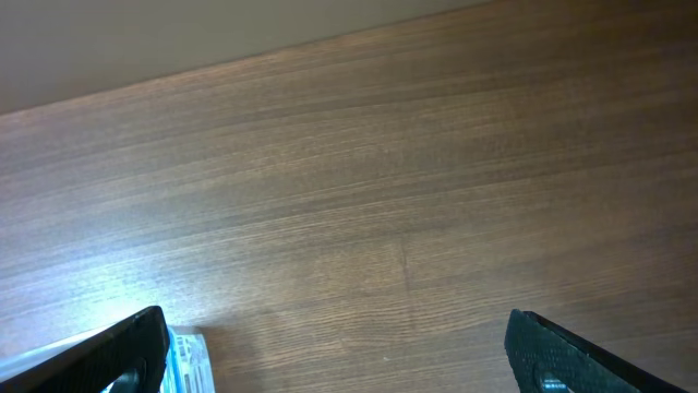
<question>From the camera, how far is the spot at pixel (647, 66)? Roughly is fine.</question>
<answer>It's about 17 in away.</answer>
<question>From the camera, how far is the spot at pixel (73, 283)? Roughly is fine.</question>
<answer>It's about 15 in away.</answer>
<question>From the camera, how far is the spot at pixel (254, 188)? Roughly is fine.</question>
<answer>It's about 16 in away.</answer>
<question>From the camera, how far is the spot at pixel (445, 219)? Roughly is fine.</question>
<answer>It's about 15 in away.</answer>
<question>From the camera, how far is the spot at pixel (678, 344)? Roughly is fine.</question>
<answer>It's about 13 in away.</answer>
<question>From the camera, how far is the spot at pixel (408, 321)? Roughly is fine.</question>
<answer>It's about 14 in away.</answer>
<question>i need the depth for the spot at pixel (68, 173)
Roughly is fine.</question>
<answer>Somewhere near 17 in.</answer>
